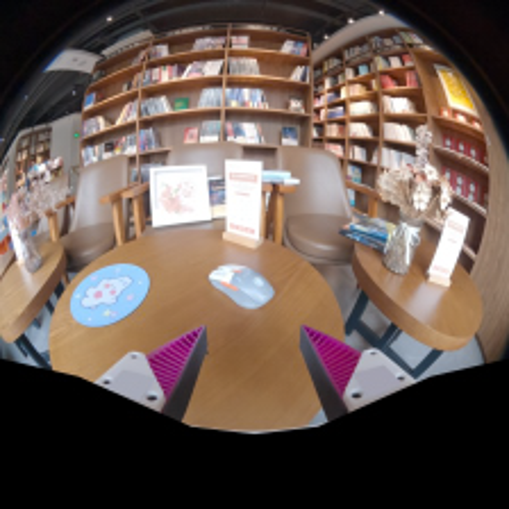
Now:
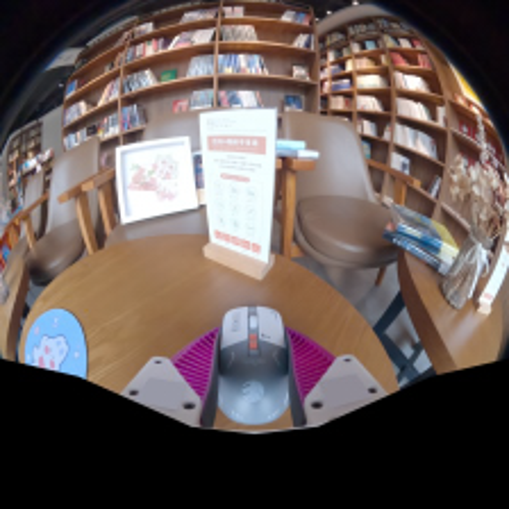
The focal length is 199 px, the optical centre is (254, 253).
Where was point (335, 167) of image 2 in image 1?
[318, 190]
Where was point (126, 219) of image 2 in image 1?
[157, 223]
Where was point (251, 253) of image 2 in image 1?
[249, 235]
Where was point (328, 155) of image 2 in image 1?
[313, 181]
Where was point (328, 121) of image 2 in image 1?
[314, 153]
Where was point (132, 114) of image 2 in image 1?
[148, 137]
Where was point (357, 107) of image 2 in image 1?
[350, 135]
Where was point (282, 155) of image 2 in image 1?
[273, 182]
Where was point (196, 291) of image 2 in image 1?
[219, 252]
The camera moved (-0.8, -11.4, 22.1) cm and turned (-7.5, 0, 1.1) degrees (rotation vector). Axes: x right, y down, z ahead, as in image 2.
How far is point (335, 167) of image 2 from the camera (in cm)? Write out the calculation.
Same point in image 1: (318, 190)
Lens distortion: too large to triangulate
Depth ≈ 81.7 cm
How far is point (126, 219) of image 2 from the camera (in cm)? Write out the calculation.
Same point in image 1: (157, 223)
Lens distortion: too large to triangulate
Depth ≈ 56.9 cm
